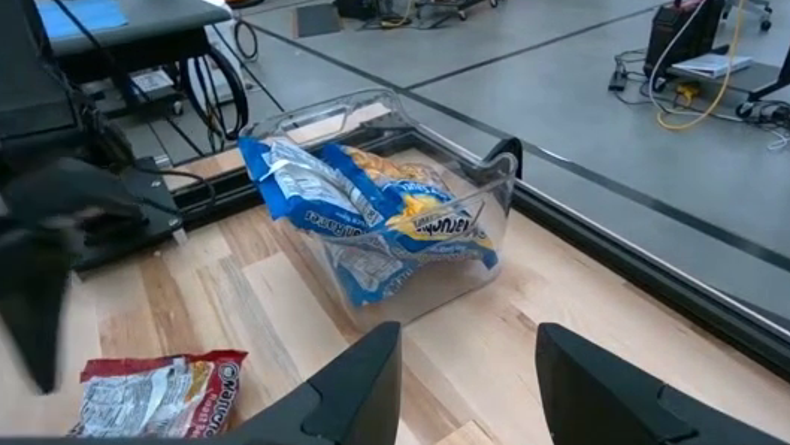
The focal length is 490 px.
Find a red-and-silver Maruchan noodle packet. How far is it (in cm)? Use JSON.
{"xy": [160, 397], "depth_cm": 32.9}
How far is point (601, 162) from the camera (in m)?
2.29
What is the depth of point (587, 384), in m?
0.08
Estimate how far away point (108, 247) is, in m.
0.47
